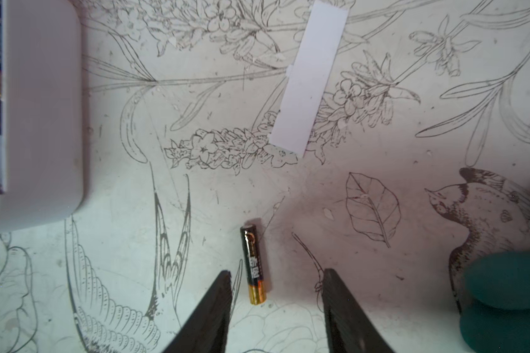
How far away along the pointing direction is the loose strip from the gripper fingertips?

Approx. 86 mm.

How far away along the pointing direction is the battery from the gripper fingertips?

Approx. 27 mm.

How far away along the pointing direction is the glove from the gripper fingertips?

Approx. 14 mm.

